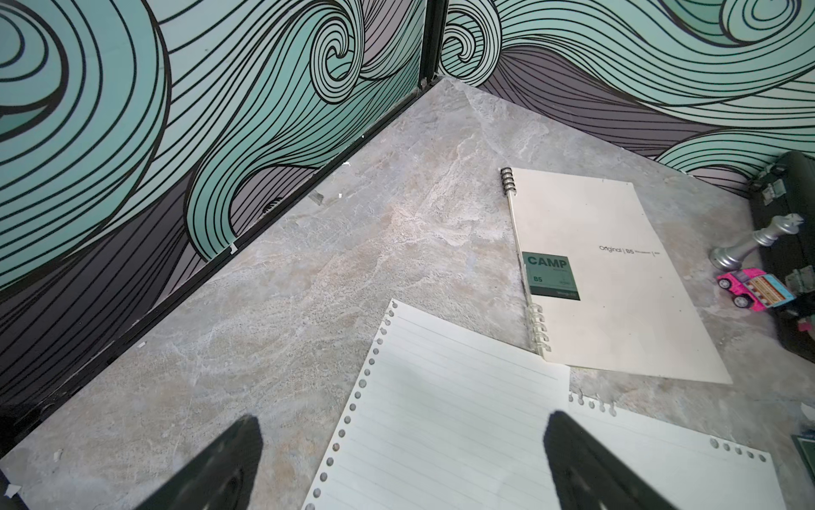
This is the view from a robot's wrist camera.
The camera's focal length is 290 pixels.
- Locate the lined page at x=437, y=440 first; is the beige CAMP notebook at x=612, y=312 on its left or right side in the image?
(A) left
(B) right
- B
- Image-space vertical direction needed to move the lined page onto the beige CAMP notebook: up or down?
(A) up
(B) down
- A
